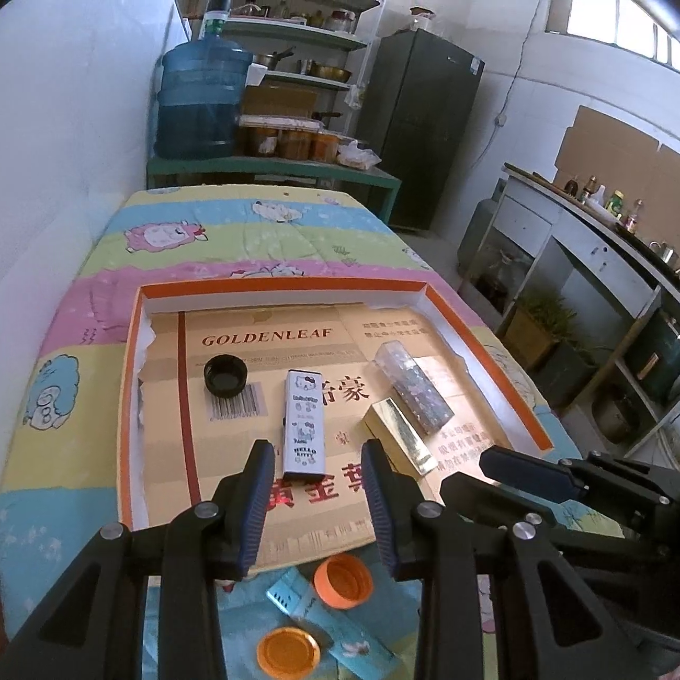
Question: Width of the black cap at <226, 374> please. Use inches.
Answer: Around 1.2 inches

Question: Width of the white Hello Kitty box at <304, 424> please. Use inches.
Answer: Around 1.0 inches

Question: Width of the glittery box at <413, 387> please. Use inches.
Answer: Around 1.0 inches

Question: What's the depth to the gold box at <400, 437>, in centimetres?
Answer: Around 20.4 centimetres

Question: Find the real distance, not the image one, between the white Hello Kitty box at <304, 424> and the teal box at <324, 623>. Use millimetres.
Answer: Around 121 millimetres

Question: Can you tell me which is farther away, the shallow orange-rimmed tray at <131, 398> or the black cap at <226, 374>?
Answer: The black cap

